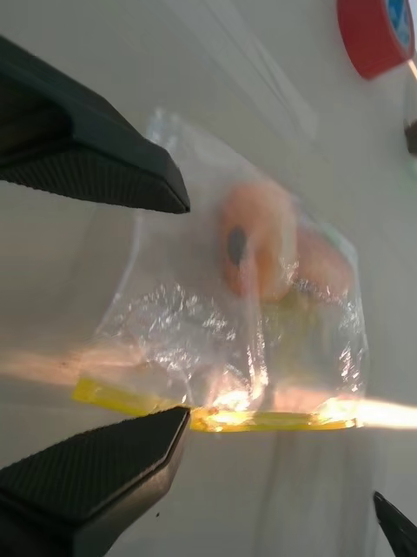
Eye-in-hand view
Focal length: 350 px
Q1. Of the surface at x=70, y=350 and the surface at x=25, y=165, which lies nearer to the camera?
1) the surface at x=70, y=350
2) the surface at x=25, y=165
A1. 2

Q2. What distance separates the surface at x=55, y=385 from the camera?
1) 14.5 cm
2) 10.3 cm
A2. 1

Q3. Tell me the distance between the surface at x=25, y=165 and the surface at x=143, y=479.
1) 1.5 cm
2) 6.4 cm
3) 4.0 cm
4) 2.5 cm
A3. 2

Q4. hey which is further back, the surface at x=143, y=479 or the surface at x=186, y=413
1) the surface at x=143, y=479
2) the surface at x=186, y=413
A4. 2

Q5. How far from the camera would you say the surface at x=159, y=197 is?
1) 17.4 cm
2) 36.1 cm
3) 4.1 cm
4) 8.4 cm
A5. 4

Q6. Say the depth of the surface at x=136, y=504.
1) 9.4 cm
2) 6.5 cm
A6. 2

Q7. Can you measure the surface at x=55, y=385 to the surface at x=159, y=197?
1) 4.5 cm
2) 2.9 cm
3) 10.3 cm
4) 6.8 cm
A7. 3

